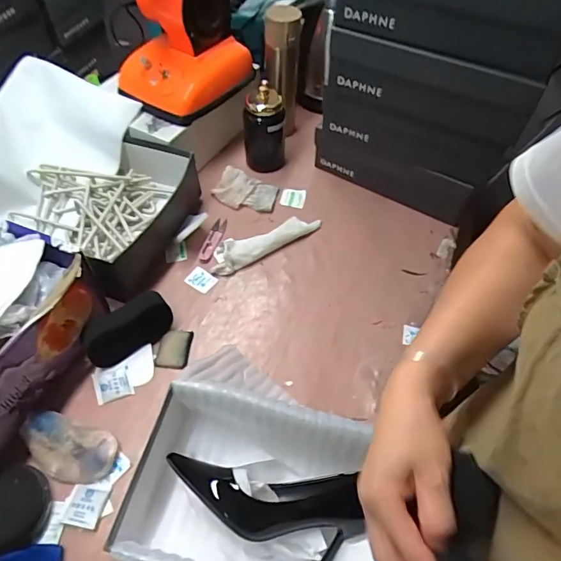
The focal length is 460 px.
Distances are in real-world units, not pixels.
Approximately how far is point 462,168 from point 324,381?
395mm

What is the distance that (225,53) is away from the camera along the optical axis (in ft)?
2.646

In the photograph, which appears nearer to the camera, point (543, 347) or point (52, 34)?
point (543, 347)

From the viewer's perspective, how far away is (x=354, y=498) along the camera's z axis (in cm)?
48.3

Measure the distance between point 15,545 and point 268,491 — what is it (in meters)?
0.287

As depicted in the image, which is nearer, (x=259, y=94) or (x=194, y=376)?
(x=194, y=376)

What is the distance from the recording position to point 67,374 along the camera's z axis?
62.1 cm

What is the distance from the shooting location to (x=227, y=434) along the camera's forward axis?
22.29 inches

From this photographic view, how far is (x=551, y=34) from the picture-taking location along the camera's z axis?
1.746ft

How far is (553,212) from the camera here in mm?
330

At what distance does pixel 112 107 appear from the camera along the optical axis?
2.695ft

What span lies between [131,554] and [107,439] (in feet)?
0.537

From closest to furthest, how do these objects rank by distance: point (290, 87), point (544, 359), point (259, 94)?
point (544, 359)
point (259, 94)
point (290, 87)

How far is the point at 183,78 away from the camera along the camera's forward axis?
756mm

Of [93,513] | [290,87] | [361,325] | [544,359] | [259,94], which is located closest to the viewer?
[544,359]

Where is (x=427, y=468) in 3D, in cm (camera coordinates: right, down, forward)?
(10.2, 13.0, 31.5)

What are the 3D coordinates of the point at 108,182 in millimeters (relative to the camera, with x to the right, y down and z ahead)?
(-294, -168, 781)

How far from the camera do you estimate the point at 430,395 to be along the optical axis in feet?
1.133

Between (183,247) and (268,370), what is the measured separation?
260 millimetres

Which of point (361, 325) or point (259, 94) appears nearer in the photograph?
point (361, 325)

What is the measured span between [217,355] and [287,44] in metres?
0.567

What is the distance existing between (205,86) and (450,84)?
413 millimetres

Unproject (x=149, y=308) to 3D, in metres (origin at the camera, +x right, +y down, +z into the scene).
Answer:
(-0.184, 0.039, 0.637)
